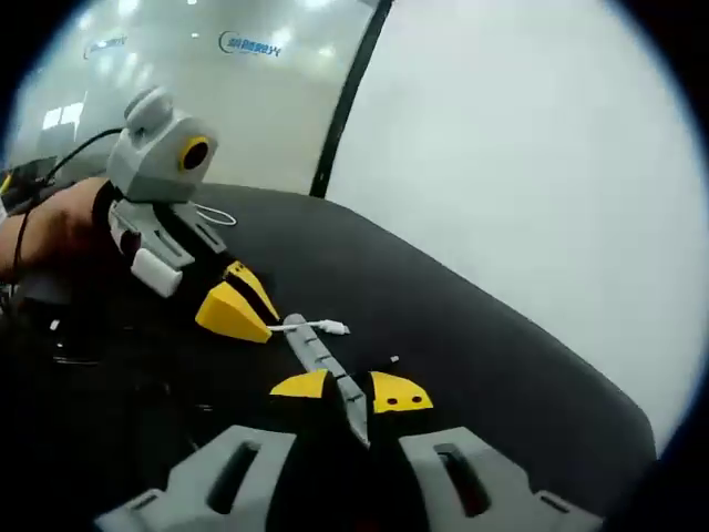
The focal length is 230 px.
### Of the point at (188,348) and the point at (300,272), which lies nearer to the camera?
(a) the point at (188,348)
(b) the point at (300,272)
(a) the point at (188,348)

### Pick the nearer of the point at (234,110) and the point at (396,340).
(a) the point at (234,110)
(b) the point at (396,340)
(b) the point at (396,340)

### Guess how far the point at (260,264) is from the lens.
(a) 25.2cm
(b) 11.5cm
(a) 25.2cm

### I'm checking: the point at (244,105) further than 100cm from the camera?
(a) No
(b) Yes
(a) No

### Say the depth of the point at (247,130).
(a) 68.1cm
(b) 117.3cm
(a) 68.1cm

